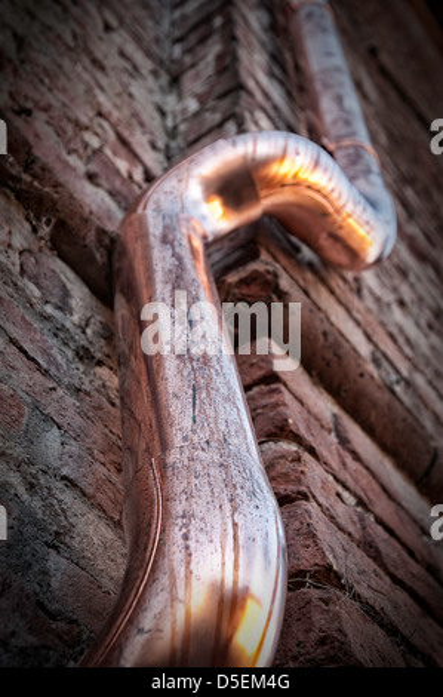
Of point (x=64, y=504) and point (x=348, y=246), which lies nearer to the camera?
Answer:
Point (x=64, y=504).
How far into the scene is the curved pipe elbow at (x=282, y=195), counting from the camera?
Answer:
About 4.9 feet.
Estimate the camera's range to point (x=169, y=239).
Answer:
About 4.3 feet.
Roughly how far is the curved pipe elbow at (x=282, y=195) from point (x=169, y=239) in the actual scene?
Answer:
About 0.8 feet.
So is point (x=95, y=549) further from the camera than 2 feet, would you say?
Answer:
Yes.
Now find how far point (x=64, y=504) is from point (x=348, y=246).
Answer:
About 2.2 feet.
